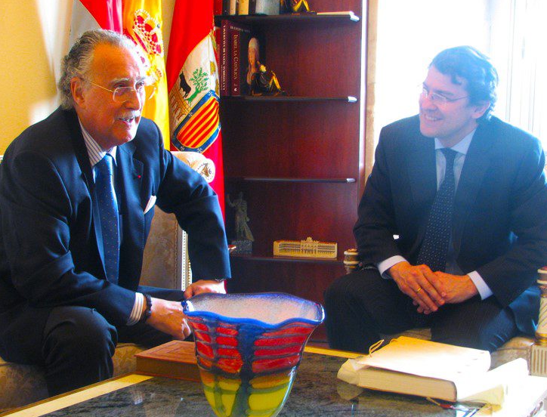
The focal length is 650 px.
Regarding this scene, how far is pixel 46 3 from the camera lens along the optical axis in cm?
253

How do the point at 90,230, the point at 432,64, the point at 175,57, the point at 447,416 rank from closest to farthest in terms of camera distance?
1. the point at 447,416
2. the point at 90,230
3. the point at 432,64
4. the point at 175,57

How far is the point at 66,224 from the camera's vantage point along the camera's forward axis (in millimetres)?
1791

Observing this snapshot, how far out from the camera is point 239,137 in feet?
11.9

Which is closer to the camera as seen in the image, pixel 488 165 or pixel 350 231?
pixel 488 165

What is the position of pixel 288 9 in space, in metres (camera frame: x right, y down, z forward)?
(0.08, -1.02, 3.35)

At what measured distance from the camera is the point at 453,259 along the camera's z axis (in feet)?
7.21

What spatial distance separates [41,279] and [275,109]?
2.08 m

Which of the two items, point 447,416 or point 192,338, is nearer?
point 447,416

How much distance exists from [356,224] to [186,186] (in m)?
0.63

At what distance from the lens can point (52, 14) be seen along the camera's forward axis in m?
2.56

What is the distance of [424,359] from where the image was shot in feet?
4.52

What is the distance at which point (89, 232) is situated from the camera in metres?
1.88

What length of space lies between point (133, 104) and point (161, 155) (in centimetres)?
28

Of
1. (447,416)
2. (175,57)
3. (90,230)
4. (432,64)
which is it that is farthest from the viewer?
(175,57)

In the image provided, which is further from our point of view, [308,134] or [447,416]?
[308,134]

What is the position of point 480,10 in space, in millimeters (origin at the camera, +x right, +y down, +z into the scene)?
(1153, -1106, 3638)

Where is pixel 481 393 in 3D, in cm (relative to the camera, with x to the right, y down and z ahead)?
(40, 35, 125)

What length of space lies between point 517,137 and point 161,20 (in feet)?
5.26

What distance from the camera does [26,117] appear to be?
2.47 m

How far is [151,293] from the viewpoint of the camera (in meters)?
2.15

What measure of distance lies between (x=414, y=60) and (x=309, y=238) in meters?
1.18

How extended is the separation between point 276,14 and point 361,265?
1551mm
